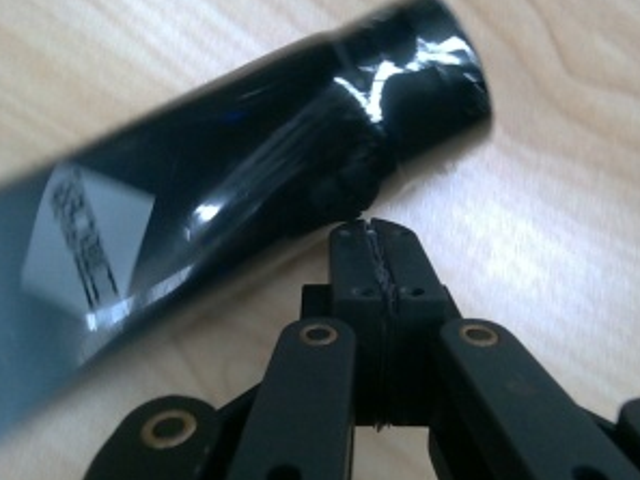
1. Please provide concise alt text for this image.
Black gripper beside a glossy black cylinder
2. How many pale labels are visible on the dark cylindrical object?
One label
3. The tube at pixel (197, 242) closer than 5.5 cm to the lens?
No
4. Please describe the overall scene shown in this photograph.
A glossy black cylindrical object bearing a pale label lies on a light wood-grain surface. A black mechanical gripper extends from the bottom of the view, with its jaws closed near the object. Bright reflections appear on the shiny surface of the object.
